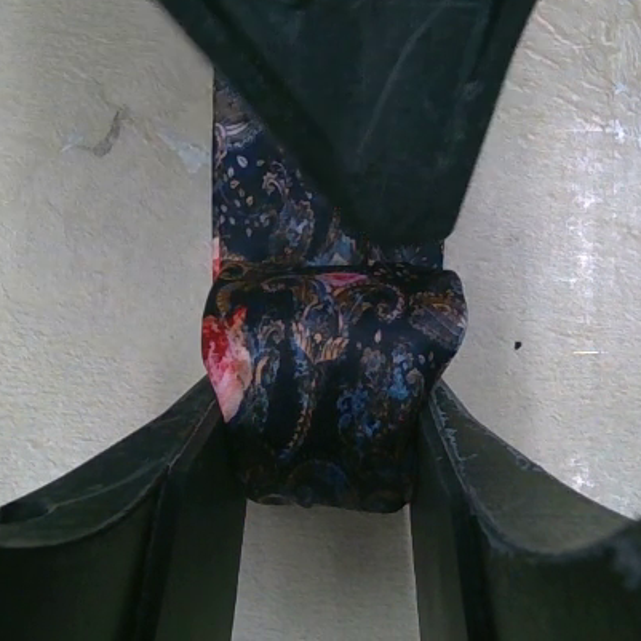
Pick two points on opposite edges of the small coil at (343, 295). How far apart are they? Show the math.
True size: about 4.5 cm
Edge pixels: (211, 289), (463, 301)
Size in the image = sqrt((463 - 211)^2 + (301 - 289)^2) = 252 px
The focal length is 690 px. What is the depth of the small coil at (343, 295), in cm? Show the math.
Distance = focal length * true size / size in the image = 690 * 4.5 / 252 = 12.3 cm
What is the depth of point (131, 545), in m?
0.067
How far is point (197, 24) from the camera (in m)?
0.068
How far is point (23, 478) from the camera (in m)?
0.155
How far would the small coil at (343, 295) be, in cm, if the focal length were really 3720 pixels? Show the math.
Distance = focal length * true size / size in the image = 3720 * 4.5 / 252 = 66.4 cm
